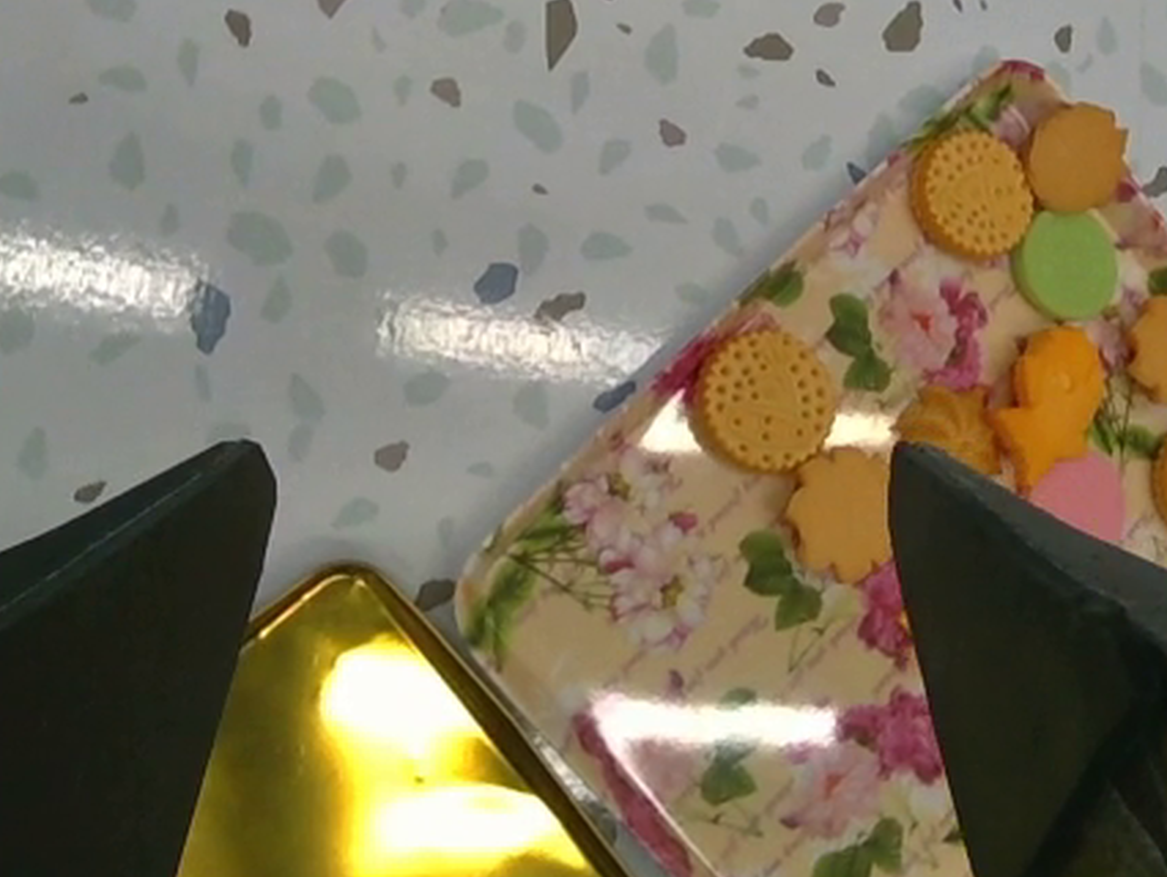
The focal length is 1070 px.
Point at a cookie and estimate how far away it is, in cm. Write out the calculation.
Position in the image: (973, 190)
Edges: (949, 136), (990, 258)
Size in pixels = √((990 − 949)² + (258 − 136)²) = 129 px
Physical size ≈ 4.7 cm
Depth = focal length × physical size / size in pixels = 1070 × 4.7 / 129 = 39.0 cm
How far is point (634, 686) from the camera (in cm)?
33.8
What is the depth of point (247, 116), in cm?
33.2
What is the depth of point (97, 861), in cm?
9.8
